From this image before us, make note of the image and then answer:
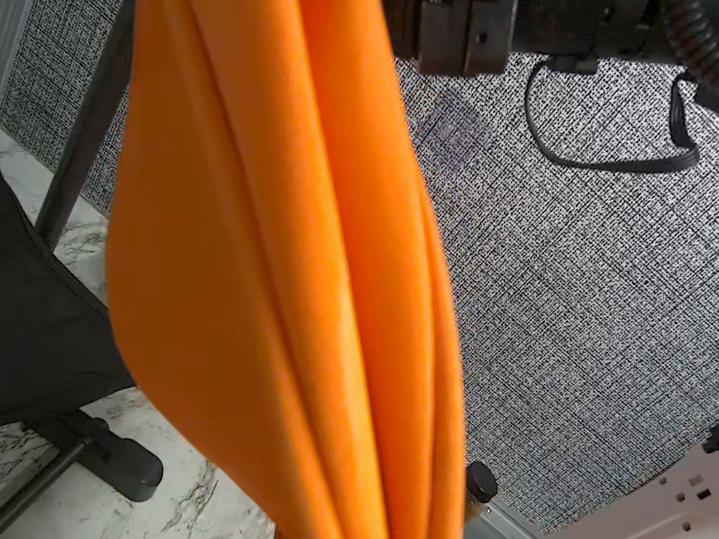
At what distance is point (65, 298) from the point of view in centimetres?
37.7

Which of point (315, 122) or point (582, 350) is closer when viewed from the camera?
point (315, 122)

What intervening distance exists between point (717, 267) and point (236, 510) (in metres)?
0.56

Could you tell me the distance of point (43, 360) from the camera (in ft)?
1.25

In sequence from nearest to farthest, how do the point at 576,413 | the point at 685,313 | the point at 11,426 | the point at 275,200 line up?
1. the point at 275,200
2. the point at 11,426
3. the point at 685,313
4. the point at 576,413

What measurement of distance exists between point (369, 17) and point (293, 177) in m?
0.02

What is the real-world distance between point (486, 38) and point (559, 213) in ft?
1.49

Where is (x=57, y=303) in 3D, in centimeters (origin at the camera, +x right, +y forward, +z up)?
(-21.5, 37.6, -2.4)

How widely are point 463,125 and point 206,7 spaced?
20.72 inches

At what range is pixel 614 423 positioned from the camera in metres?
0.63

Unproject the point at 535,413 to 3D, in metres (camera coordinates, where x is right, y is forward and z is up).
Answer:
(0.238, 0.657, -0.183)

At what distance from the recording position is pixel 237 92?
0.215 feet

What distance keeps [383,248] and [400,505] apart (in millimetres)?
31

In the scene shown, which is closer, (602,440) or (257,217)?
(257,217)

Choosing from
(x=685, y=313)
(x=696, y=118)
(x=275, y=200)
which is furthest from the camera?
(x=685, y=313)

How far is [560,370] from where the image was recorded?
62.8 centimetres

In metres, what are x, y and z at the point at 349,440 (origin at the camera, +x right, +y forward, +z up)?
(-0.001, 0.060, -0.019)

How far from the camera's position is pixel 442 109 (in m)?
0.56

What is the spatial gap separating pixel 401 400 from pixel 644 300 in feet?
2.00

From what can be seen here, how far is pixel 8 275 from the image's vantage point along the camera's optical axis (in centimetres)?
33.9

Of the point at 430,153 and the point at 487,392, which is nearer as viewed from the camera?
the point at 430,153

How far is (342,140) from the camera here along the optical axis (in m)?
0.07

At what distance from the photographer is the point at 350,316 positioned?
2.49 inches
